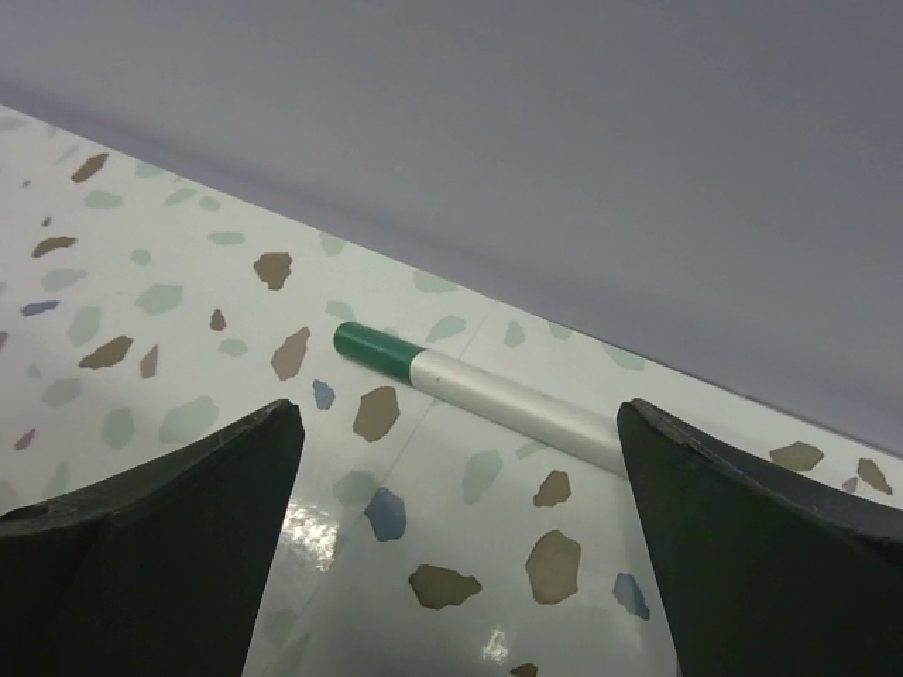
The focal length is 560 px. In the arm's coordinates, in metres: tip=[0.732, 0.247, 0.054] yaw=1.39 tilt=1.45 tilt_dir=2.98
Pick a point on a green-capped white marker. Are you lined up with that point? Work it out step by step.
Green-capped white marker: at (518, 408)
Where the gripper would land if lowered straight down: (469, 447)
Offset right in the picture ≈ 0.015 m
Offset up in the picture ≈ 0.010 m
Picture right, in the arm's axes = (cos(yaw), sin(yaw)) = (cos(1.39), sin(1.39)) = (0.180, 0.984)
Picture up, in the arm's axes = (-sin(yaw), cos(yaw)) = (-0.984, 0.180)
Move = offset right × picture right + offset up × picture up = 0.015 × (0.180, 0.984) + 0.010 × (-0.984, 0.180) = (-0.007, 0.017) m
Target = tip + move = (0.732, 0.247) + (-0.007, 0.017) = (0.725, 0.264) m
Distance to move = √((-0.007)² + 0.017²) = 0.018 m
Lined up (within 0.02 m)? 0.018 < 0.02, so yes
